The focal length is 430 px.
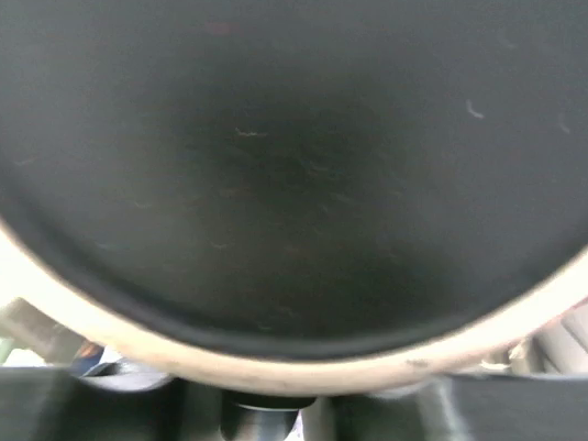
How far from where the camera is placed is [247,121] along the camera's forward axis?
5.3cm

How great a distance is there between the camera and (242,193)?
0.054 meters

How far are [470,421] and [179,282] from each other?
38 mm

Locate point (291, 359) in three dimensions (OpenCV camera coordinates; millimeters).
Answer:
(0, 18, 55)

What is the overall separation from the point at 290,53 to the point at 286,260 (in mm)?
26

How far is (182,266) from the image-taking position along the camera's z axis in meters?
0.056

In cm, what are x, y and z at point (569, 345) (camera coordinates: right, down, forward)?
(17.8, 8.1, 28.2)

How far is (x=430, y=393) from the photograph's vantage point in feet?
0.116

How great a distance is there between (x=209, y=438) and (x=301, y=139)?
65mm

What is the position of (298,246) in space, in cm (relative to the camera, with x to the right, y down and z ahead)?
(0.1, 0.3, 5.5)

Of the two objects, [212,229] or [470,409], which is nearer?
[470,409]

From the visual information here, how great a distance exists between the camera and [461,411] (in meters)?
0.032

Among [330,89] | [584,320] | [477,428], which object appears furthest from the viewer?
[584,320]

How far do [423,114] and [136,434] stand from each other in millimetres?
51

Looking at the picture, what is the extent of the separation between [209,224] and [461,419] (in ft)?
0.115

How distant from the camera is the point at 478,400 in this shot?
3.3cm

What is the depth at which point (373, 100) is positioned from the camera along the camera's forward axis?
5.3 cm

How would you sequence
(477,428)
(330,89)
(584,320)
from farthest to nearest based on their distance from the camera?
(584,320) > (330,89) > (477,428)

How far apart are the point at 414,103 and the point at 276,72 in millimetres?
17

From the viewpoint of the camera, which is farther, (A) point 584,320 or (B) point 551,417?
(A) point 584,320

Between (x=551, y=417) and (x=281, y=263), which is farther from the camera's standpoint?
(x=281, y=263)

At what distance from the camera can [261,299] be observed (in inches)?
2.17

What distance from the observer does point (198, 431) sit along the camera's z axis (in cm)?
7.2
